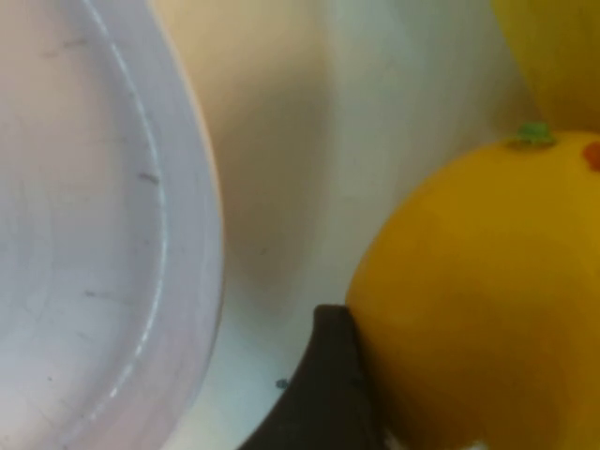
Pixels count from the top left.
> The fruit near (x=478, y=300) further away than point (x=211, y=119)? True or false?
False.
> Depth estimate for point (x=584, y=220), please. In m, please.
0.076
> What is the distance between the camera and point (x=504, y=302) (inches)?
3.1
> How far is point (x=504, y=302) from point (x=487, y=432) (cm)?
1.9
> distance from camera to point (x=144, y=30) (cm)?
10.3
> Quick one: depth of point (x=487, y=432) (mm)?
80
